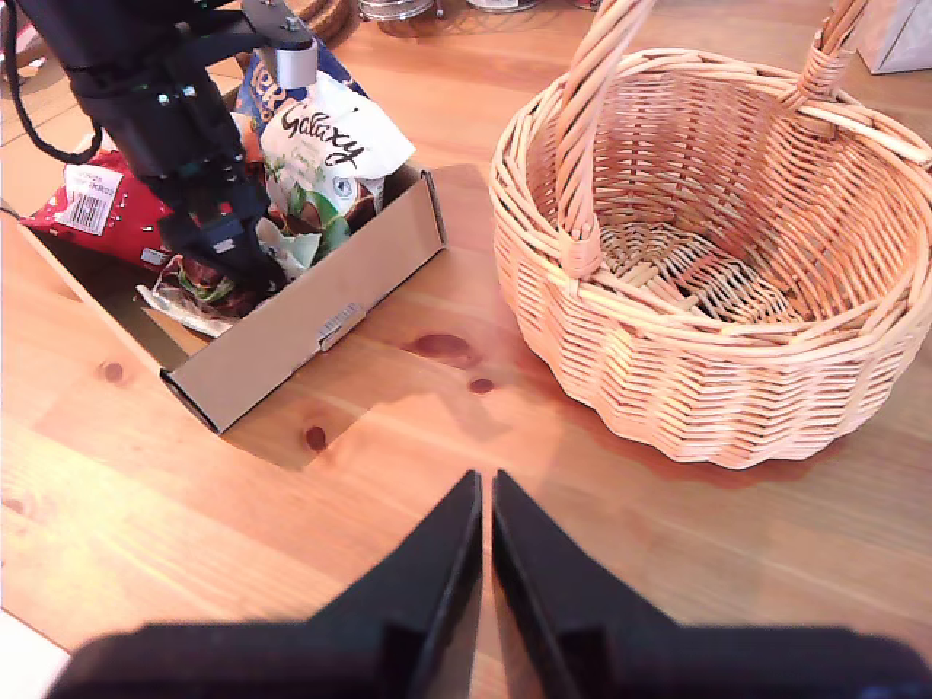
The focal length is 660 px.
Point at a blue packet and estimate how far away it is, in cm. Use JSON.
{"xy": [259, 95], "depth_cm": 45.9}
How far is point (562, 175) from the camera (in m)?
0.240
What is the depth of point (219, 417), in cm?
38.7
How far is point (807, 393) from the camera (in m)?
0.263
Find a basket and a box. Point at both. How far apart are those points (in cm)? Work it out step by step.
Basket: at (714, 224), depth ≈ 41.7 cm
Box: at (894, 44), depth ≈ 49.4 cm
Offset in the image plane ≈ 22.3 cm
Depth offset = 49.4 - 41.7 = 7.7 cm
Distance = √(offset in the image plane² + depth offset²) = √(22.3² + 7.7²) = 23.6 cm
